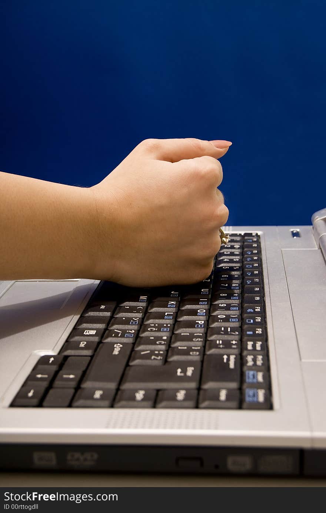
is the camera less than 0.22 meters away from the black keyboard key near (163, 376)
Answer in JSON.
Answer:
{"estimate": false}
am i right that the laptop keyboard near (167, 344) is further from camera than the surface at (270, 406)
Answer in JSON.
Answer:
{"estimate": true}
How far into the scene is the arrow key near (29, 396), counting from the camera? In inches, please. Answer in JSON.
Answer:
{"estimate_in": 14.3}
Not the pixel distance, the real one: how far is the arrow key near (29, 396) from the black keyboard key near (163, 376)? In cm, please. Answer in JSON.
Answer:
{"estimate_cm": 5.9}
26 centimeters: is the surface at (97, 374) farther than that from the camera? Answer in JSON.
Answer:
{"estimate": true}
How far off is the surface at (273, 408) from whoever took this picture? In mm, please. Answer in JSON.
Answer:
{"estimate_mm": 347}
